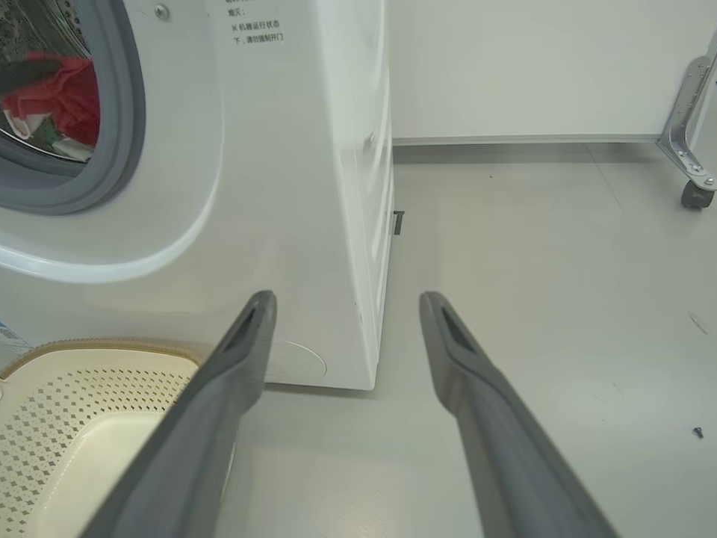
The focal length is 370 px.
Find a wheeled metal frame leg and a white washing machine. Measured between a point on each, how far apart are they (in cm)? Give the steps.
Wheeled metal frame leg: pixel (703, 185), depth ~ 62.2 cm
White washing machine: pixel (225, 202), depth ~ 27.2 cm
Offset in the image plane ~ 74.0 cm
Depth offset = 62.2 - 27.2 = 35.0 cm
Distance = sqrt(offset in the image plane**2 + depth offset**2) = sqrt(74.0**2 + 35.0**2) = 81.9 cm
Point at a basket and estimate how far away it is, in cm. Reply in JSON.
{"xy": [89, 391], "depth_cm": 46.3}
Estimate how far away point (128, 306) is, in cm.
39.4
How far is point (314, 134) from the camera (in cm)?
22.3
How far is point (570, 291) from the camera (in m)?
0.56
